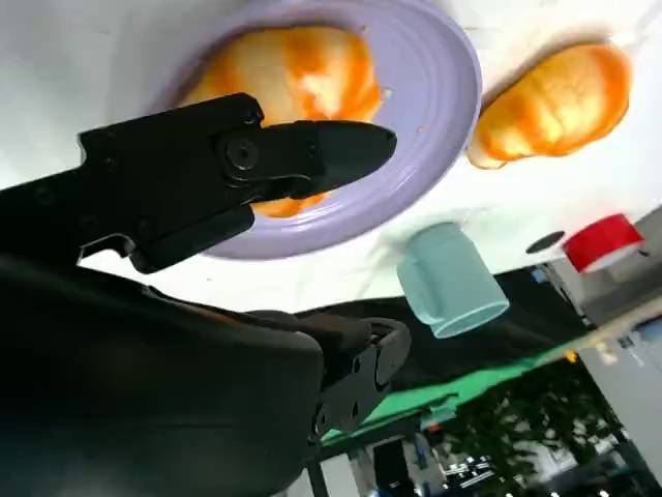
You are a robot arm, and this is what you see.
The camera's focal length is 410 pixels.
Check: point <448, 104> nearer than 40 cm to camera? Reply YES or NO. YES
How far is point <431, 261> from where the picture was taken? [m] 0.386 m
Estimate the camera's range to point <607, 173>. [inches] 17.3 in
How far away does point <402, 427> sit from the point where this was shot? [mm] 1231 mm
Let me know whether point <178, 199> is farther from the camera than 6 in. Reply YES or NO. NO
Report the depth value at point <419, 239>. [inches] 15.8 in
